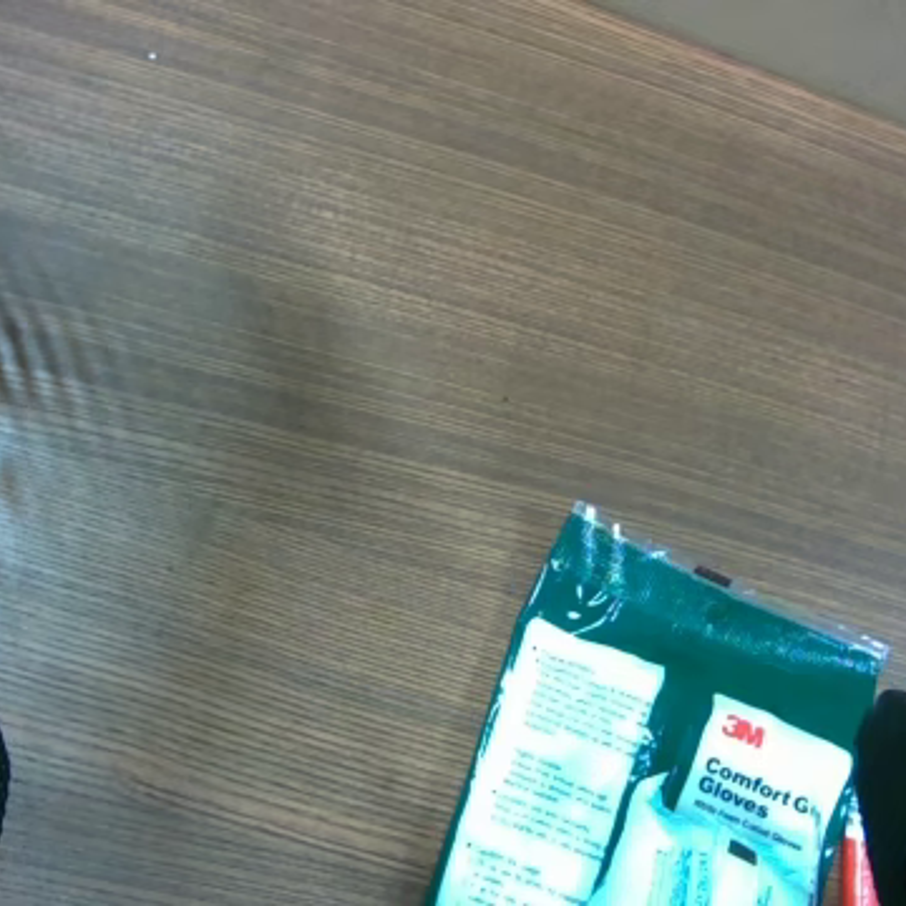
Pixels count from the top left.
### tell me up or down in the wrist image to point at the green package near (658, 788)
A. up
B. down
B.

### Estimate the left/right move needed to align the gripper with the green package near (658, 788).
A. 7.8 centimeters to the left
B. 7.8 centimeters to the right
B.

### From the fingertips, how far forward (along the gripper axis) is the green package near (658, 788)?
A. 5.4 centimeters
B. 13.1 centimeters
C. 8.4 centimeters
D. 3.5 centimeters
B.

